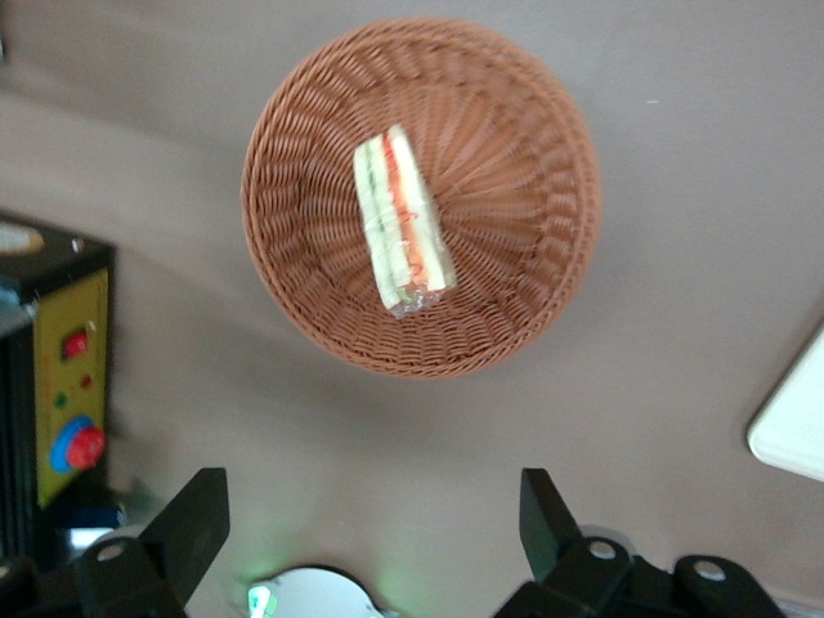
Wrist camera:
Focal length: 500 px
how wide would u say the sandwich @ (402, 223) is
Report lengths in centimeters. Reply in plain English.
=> A gripper closing on the sandwich @ (402, 223) needs an opening of about 5.7 centimeters.
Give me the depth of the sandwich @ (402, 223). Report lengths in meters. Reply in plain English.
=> From the viewpoint of this photo, the sandwich @ (402, 223) is 0.372 meters away.
